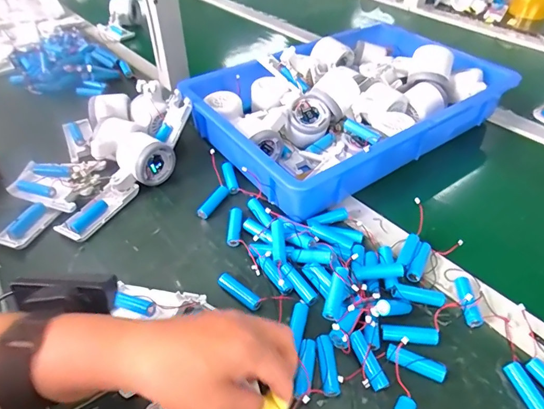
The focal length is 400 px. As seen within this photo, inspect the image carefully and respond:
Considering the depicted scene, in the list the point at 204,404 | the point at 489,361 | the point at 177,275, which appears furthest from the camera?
the point at 177,275

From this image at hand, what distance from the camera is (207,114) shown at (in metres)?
0.540

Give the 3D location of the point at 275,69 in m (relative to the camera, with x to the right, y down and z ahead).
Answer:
(0.005, -0.201, 0.598)

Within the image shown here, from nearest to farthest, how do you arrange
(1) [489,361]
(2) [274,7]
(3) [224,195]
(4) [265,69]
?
(1) [489,361]
(3) [224,195]
(4) [265,69]
(2) [274,7]

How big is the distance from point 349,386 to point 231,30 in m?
1.162

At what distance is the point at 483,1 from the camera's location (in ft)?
3.063

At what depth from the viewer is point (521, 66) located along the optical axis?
1029mm

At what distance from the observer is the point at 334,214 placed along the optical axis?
47.6 centimetres

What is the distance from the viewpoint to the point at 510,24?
921 millimetres

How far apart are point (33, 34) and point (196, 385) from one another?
2.892 ft

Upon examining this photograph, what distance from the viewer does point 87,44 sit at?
0.777 meters

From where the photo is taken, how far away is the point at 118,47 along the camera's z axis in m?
0.849

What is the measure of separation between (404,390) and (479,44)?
993mm

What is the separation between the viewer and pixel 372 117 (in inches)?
22.43

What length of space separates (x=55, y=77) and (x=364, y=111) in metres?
0.539

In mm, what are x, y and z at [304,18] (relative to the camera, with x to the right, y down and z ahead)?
(129, -740, 1595)

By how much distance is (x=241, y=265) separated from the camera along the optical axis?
0.441 metres

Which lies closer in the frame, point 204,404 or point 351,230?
point 204,404

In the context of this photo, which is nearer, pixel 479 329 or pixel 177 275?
pixel 479 329

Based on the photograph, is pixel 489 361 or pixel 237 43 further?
pixel 237 43

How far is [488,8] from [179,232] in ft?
3.046

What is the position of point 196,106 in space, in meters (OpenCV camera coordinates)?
(-0.101, -0.132, 0.540)

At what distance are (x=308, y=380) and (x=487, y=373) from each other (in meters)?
0.159
